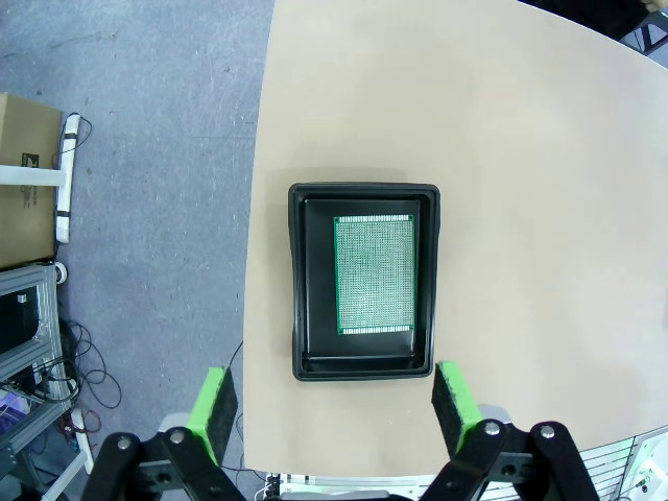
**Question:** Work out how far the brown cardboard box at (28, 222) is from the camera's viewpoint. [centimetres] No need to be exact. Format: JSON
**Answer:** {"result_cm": 101}

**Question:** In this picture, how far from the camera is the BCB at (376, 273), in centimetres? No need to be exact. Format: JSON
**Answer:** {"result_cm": 37}

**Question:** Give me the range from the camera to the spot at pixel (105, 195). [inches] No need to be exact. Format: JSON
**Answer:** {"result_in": 47}

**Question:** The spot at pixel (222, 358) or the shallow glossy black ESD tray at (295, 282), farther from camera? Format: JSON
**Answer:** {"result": "spot at pixel (222, 358)"}

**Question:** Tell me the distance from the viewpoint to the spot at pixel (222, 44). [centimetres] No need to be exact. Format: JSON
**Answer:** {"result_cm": 113}

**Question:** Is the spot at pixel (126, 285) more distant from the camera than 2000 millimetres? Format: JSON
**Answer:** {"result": false}

